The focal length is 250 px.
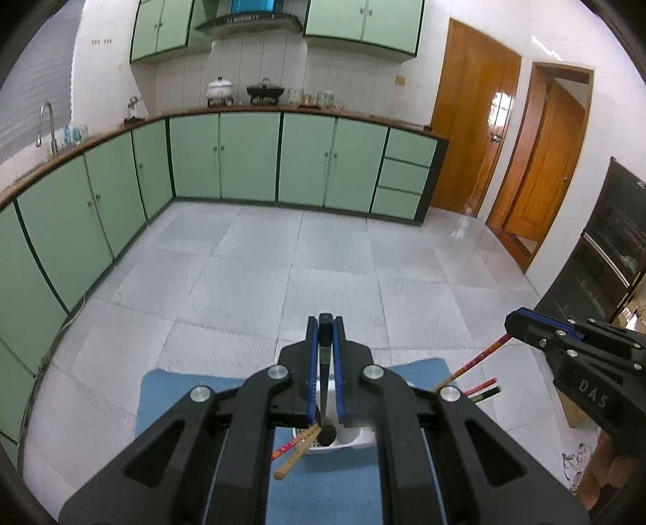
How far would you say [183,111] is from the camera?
145.6 cm

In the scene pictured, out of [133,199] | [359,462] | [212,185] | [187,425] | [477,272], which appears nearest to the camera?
[187,425]

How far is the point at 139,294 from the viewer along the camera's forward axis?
1.051 metres

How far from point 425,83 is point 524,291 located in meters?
1.960

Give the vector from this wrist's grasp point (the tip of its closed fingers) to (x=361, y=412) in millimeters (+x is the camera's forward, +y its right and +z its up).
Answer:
(-66, 11, -10)

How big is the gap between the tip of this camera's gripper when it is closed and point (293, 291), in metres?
1.134

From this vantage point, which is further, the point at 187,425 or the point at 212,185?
the point at 212,185

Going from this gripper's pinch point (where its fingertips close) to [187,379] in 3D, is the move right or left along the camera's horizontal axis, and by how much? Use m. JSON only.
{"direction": "left", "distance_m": 0.233}

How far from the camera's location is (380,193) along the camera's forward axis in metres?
1.810

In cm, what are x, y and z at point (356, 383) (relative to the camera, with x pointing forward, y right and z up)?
(7.7, 1.1, -4.0)

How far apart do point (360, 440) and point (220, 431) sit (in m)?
0.217

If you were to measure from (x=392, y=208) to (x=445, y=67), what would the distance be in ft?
4.870

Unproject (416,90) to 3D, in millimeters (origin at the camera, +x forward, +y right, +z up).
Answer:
(1691, 819, 1546)

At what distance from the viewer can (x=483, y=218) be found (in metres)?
2.410

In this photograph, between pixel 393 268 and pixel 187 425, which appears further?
pixel 393 268

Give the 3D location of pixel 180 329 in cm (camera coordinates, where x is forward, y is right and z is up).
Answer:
(95.9, -65.0, -29.1)

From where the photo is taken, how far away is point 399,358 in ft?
3.298

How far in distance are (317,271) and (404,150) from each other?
1063mm

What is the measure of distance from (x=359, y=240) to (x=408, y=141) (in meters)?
0.809

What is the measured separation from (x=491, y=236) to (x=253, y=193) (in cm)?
234.1

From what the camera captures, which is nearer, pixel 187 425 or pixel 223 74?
pixel 187 425

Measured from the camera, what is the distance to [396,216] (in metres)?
1.931

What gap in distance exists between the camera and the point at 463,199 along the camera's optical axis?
7.716 ft

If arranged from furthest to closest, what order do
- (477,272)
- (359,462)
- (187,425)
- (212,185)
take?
(212,185) > (477,272) > (359,462) > (187,425)

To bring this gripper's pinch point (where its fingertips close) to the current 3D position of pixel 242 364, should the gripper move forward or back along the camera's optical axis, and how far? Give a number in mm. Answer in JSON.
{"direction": "forward", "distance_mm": 767}

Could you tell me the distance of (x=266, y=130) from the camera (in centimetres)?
152.1

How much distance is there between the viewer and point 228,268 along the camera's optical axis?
51.81 inches
